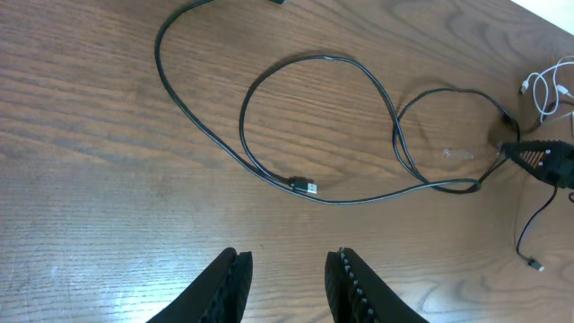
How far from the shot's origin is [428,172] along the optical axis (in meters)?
0.471

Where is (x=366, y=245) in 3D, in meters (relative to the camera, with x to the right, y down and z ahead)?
(0.111, 0.120, 0.419)

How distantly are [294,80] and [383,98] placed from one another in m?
0.145

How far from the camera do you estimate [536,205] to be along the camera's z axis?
2.074 feet

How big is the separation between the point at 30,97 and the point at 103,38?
0.080 m

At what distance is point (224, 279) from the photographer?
0.075 m

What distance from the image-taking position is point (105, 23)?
0.267 meters

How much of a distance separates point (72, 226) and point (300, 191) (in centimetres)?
23.7

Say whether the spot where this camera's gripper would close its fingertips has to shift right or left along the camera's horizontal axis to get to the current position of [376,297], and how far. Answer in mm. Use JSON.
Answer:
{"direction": "right", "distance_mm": 20}

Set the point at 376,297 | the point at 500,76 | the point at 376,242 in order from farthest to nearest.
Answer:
1. the point at 500,76
2. the point at 376,242
3. the point at 376,297

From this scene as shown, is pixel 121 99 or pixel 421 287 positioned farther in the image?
pixel 421 287

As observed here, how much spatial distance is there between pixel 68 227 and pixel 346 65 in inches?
14.12

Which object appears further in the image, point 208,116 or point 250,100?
point 250,100

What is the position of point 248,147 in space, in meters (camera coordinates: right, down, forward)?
(-0.046, -0.016, 0.334)

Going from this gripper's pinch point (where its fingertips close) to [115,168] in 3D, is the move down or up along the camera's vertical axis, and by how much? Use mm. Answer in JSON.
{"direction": "up", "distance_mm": 28}

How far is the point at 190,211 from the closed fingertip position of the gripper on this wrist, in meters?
0.237

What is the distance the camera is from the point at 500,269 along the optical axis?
579 millimetres

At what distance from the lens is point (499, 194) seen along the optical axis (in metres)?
0.564

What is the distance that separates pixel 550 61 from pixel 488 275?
48.5 cm

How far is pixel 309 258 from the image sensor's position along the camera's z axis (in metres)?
0.376

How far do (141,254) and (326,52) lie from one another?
316 mm

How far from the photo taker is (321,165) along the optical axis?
378 mm

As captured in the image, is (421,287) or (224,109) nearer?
(224,109)

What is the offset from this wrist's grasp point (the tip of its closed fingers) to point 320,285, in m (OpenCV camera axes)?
(0.043, 0.131, 0.291)

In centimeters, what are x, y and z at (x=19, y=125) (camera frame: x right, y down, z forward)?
(-22.7, -3.1, 24.3)

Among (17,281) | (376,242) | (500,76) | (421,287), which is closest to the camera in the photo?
(17,281)

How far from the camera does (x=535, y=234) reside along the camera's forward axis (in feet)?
2.085
